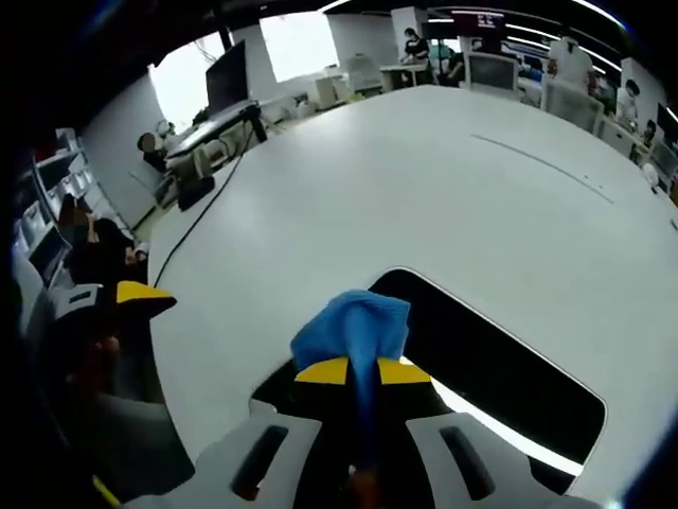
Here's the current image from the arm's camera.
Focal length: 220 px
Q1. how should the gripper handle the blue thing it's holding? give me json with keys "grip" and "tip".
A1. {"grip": "pinch a fold firmly between the fingertips", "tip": "keep it bunched up so it doesn't slip out or drag"}

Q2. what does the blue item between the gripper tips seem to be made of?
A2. soft fabric

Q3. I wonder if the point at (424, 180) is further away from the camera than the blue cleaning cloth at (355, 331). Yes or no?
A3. Yes

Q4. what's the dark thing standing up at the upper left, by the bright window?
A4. it's a computer monitor, seen from an angle.

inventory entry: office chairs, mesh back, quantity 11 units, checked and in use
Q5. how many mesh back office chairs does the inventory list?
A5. the inventory lists 11 units.

